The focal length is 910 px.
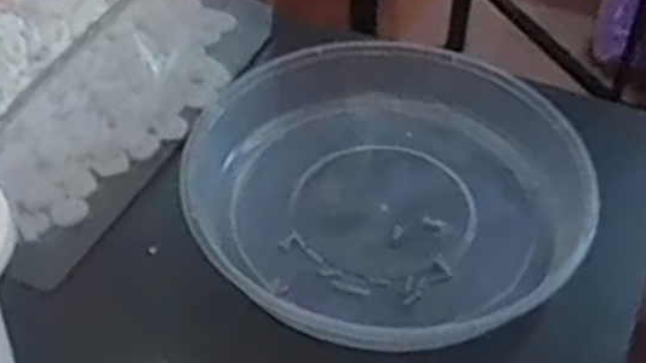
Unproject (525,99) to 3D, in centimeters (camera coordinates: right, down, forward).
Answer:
(13.2, -5.3, 60.1)

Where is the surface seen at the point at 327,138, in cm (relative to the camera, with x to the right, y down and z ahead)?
(0.3, -2.9, 60.9)

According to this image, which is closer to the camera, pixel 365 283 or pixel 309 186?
pixel 365 283

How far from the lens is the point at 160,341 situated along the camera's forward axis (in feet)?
1.822

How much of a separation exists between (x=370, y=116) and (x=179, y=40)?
15.3 centimetres

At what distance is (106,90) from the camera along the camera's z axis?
1.978ft

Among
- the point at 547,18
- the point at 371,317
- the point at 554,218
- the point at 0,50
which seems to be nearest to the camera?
the point at 371,317

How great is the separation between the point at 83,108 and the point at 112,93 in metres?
0.023

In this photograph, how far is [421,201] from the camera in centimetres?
56.2

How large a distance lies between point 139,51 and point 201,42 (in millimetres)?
50

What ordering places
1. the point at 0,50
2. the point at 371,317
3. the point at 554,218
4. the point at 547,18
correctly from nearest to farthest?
the point at 371,317 → the point at 554,218 → the point at 0,50 → the point at 547,18

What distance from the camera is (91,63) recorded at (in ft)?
2.000

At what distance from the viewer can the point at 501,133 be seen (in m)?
0.606

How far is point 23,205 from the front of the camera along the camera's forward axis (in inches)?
21.26

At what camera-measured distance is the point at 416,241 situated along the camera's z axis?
21.30 inches

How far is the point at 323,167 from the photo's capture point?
594 mm

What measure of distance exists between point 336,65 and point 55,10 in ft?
0.656

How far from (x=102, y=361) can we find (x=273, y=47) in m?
0.259

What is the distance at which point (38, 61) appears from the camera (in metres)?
0.610

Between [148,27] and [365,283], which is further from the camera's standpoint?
[148,27]

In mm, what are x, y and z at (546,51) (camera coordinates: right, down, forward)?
(426, -248, 1764)

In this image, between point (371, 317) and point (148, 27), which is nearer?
point (371, 317)

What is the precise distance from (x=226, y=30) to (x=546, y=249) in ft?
0.941
